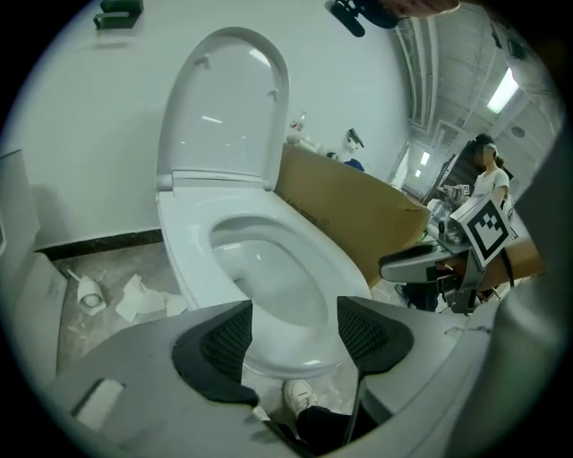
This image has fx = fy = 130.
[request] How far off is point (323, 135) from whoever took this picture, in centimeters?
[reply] Roughly 88.3 centimeters from the viewpoint.
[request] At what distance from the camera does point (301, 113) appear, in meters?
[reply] The camera is 0.579 meters from point (301, 113).
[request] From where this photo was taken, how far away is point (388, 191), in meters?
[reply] Point (388, 191) sits about 0.284 meters away.
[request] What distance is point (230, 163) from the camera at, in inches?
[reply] 15.1 inches, roughly.
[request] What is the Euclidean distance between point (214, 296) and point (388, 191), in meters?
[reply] It comes to 0.405 meters.
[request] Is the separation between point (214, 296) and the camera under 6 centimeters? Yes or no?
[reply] no
